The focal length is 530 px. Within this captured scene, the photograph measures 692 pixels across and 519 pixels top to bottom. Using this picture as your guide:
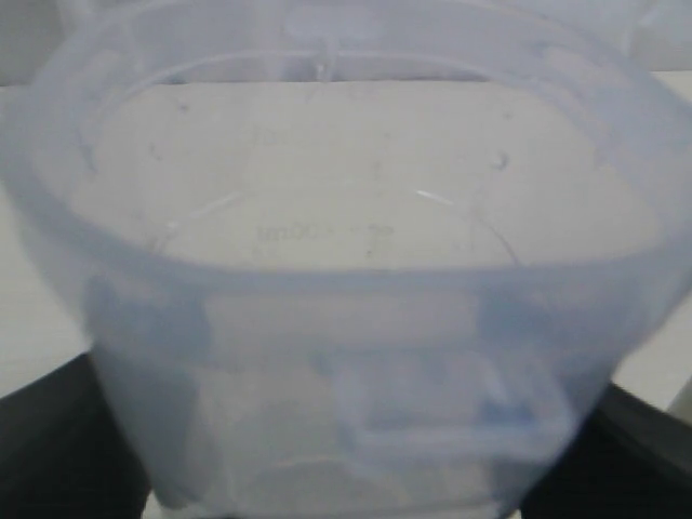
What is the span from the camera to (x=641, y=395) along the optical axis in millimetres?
233

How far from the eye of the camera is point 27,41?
40.7cm

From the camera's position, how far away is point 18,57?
1.359 feet

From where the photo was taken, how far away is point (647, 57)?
0.537 m

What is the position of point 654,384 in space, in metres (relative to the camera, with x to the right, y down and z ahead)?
(0.137, 0.066, 0.238)

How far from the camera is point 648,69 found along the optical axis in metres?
0.542

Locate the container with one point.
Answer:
(346,269)

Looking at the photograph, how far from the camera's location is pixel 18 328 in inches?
9.46

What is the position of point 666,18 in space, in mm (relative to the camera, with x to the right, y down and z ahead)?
(310, -208, 516)

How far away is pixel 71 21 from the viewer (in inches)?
15.90

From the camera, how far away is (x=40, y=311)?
0.248 meters
